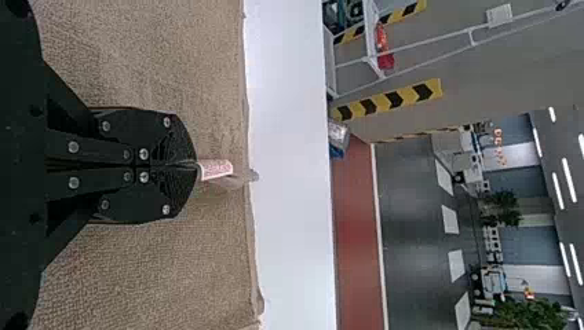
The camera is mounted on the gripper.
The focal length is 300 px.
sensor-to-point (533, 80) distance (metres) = 1.79
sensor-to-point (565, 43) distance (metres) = 1.55
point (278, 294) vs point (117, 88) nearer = point (117, 88)
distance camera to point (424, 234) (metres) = 4.44
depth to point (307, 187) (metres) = 0.37
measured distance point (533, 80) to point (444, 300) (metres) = 4.16
